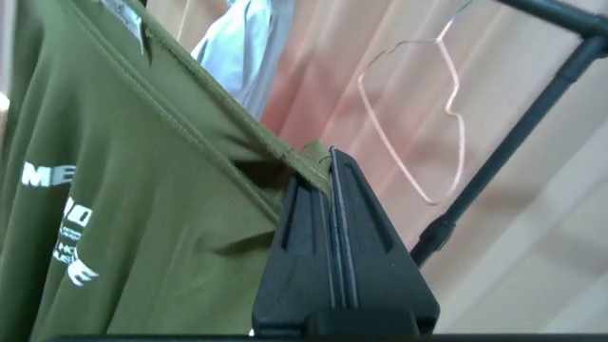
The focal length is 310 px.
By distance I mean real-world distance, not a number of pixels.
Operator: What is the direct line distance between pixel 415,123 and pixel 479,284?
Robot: 47.0 cm
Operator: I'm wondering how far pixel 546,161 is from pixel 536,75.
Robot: 19.4 cm
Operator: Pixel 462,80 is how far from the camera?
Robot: 66.7 cm
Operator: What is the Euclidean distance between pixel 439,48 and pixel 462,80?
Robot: 8.4 cm
